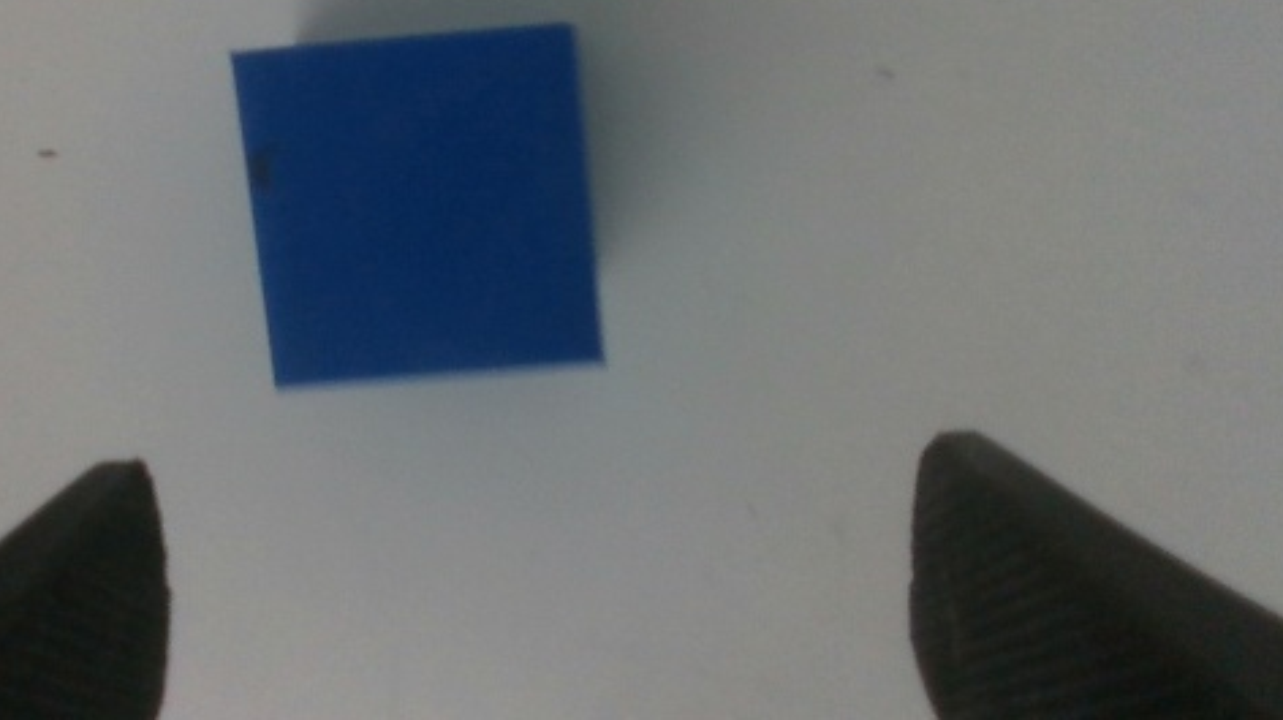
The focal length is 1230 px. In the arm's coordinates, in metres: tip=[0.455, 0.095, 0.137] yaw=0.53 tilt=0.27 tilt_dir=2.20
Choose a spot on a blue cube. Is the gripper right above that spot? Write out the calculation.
Blue cube: at (422, 205)
Where the gripper would land: (557, 381)
Error right in the image ≈ -0.019 m
Error up in the image ≈ 0.027 m
Image right, in the arm's axes = (cos(yaw), sin(yaw)) = (cos(0.53), sin(0.53)) = (0.863, 0.506)
Image up, in the arm's axes = (-sin(yaw), cos(yaw)) = (-0.506, 0.863)
Move = error right × image right + error up × image up = -0.019 × (0.863, 0.506) + 0.027 × (-0.506, 0.863) = (-0.030, 0.014) m
Target = tip + move = (0.455, 0.095) + (-0.030, 0.014) = (0.425, 0.109) m
Length of the move = √((-0.030)² + 0.014²) = 0.033 m
Lined up (within 0.02 m)? 0.033 ≥ 0.02, so no
